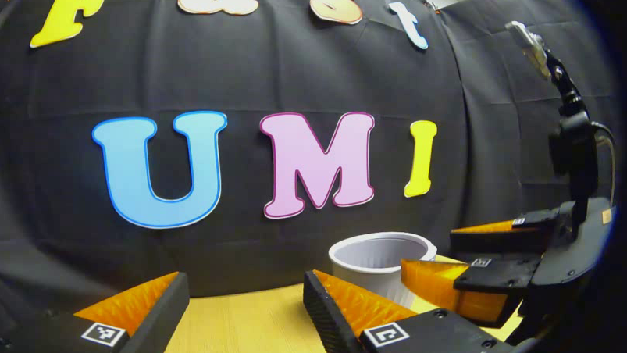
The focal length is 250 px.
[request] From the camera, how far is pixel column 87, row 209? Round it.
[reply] 42 cm
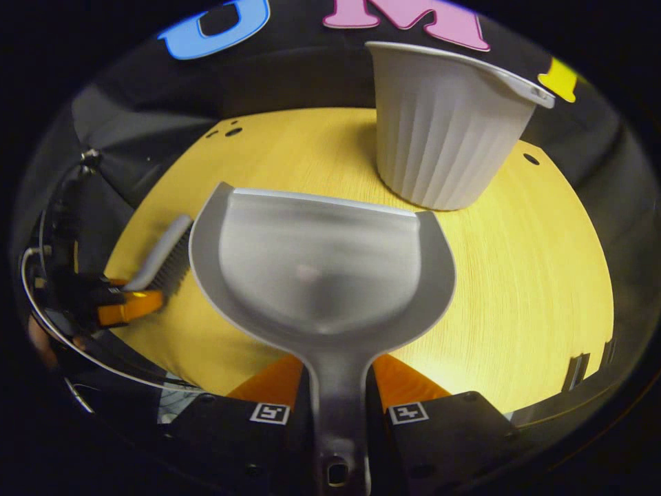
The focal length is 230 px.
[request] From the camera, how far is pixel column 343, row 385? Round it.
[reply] 10 cm
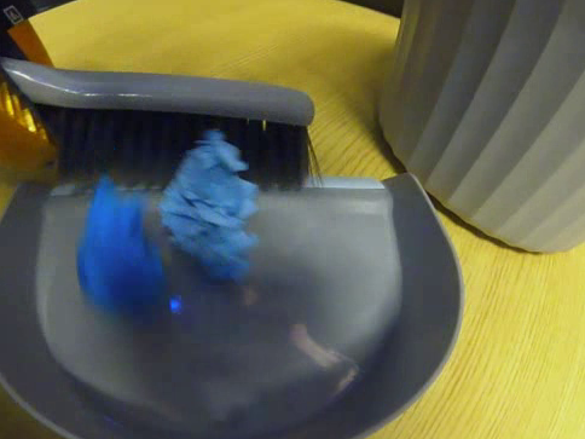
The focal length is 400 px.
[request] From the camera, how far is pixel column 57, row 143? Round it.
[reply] 15 cm
